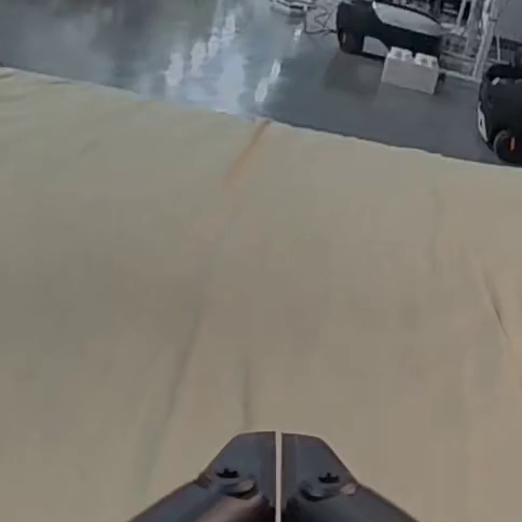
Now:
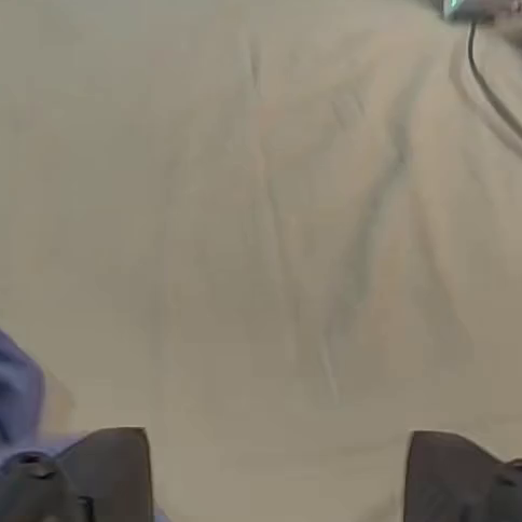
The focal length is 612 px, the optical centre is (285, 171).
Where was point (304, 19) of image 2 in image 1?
[521, 259]
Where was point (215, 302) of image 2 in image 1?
out of view
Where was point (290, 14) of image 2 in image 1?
[508, 251]
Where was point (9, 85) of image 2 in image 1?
[284, 292]
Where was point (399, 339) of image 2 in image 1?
out of view
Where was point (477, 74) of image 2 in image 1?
out of view
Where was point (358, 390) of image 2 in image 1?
out of view
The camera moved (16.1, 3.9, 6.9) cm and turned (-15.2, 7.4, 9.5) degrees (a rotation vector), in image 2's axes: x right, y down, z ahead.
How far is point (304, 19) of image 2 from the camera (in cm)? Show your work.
In image 1: (521, 259)
Lens distortion: too large to triangulate
Depth by eye ≈ 62.3 cm
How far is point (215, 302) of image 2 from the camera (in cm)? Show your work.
In image 1: out of view, so can't triangulate
Depth by eye ≈ 31.2 cm
